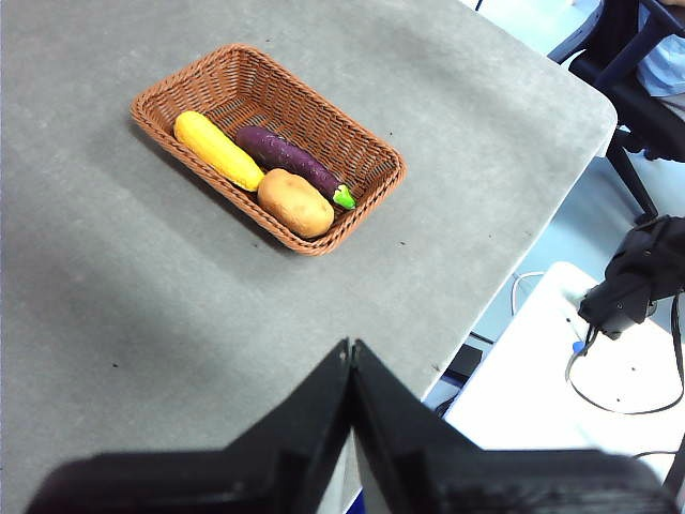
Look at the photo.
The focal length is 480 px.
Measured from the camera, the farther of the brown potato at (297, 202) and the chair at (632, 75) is the chair.
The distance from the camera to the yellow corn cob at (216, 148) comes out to 56.2 cm.
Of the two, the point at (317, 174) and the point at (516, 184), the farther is the point at (516, 184).
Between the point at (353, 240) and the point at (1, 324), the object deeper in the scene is the point at (353, 240).
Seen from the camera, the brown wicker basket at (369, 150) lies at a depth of 60.8 cm.
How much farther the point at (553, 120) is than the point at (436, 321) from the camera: 22.7 cm.
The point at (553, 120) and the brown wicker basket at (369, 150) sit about 36.9 cm from each other.
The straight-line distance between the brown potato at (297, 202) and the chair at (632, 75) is 130.8 cm.
